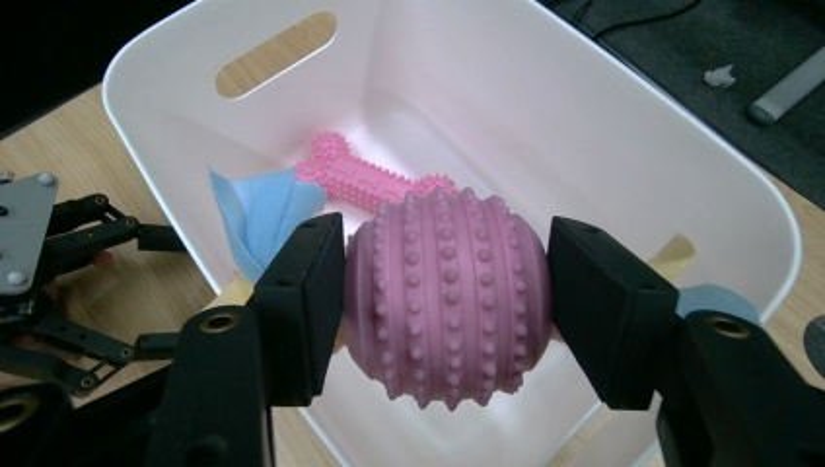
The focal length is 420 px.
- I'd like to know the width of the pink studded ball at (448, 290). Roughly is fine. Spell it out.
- two inches
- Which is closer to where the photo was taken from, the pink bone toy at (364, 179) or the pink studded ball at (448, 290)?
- the pink studded ball
